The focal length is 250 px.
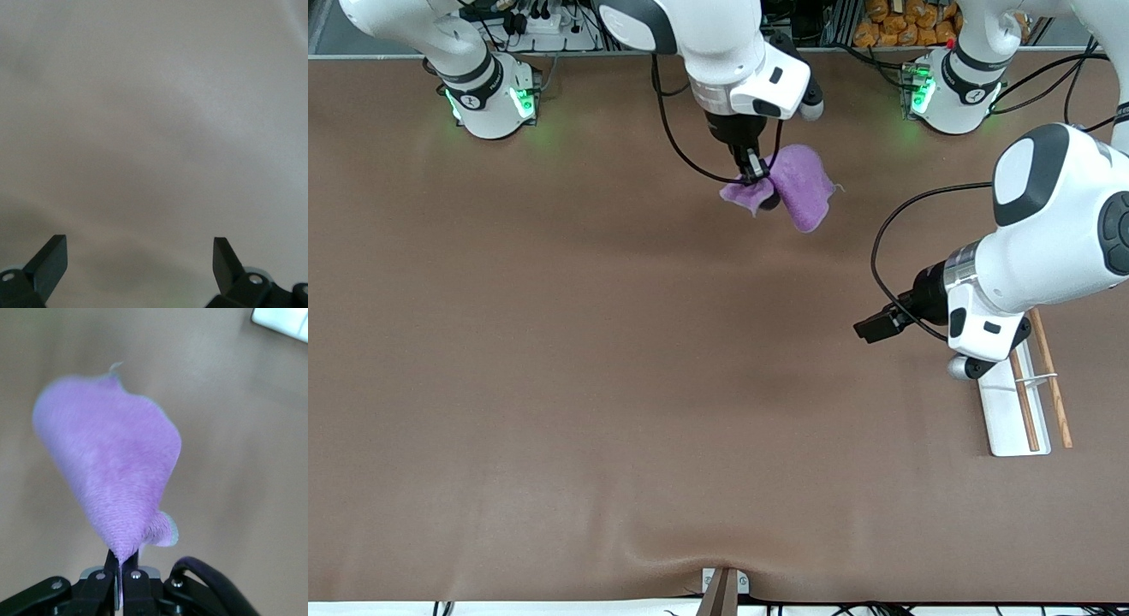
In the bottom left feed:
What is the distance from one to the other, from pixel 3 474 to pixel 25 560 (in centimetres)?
17.7

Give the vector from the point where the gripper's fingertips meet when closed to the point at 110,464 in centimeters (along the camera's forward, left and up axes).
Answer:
(0.4, 1.0, 5.9)

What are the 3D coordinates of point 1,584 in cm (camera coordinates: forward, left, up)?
(47.3, 30.5, -24.5)

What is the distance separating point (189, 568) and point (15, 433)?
18.82 inches

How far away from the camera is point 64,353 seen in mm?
495

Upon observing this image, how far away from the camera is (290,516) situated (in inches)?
21.63

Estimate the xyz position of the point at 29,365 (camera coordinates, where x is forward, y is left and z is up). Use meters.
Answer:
(0.485, 0.250, 0.195)

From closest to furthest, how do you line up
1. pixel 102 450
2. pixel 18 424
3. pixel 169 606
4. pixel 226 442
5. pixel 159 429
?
pixel 169 606
pixel 102 450
pixel 159 429
pixel 18 424
pixel 226 442

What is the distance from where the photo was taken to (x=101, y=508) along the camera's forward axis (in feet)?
0.488

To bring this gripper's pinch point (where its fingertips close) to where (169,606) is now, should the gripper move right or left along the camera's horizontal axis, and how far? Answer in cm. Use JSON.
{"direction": "right", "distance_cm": 2.6}

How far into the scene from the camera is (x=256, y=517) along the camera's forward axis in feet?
1.771

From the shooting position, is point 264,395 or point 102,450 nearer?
point 102,450

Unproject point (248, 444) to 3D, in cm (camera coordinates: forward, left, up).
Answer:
(54.2, -20.2, 3.8)

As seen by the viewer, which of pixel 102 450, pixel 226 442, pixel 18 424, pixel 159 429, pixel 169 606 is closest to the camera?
pixel 169 606

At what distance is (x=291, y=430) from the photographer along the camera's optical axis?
0.555 m

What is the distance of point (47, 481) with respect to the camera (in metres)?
0.486

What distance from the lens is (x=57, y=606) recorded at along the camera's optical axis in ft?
0.337

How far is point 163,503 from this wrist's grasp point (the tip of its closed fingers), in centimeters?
35.5

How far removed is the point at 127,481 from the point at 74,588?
0.069 meters

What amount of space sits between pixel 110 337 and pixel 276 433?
1.338 ft

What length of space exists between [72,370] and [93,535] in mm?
338

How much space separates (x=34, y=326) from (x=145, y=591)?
0.560 m

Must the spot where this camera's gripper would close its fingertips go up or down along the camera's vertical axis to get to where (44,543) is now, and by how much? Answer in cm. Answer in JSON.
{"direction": "down", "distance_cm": 10.5}

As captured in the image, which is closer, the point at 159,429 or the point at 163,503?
the point at 159,429

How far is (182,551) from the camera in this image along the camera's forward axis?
0.518 meters

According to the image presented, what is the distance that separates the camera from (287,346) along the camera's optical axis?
56.0 cm

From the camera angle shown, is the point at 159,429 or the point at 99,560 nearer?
the point at 159,429
